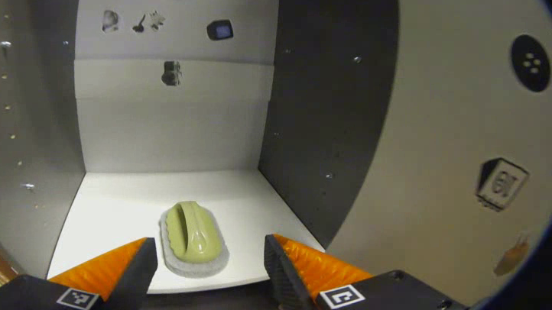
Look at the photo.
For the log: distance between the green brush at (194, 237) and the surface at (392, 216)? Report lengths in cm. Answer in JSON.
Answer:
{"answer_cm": 22.0}
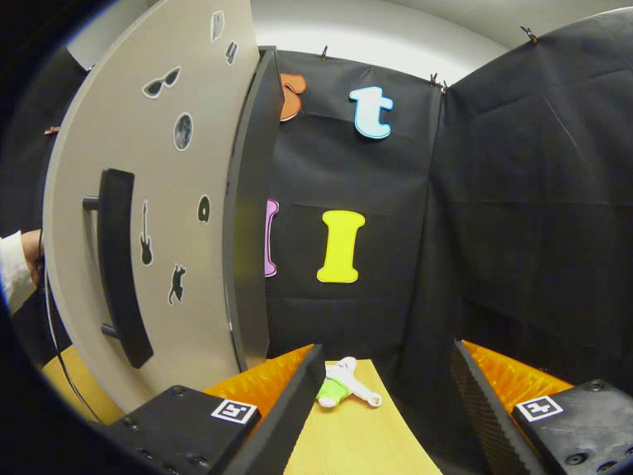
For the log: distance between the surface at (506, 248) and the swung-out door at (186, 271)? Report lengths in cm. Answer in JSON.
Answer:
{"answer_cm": 76.4}
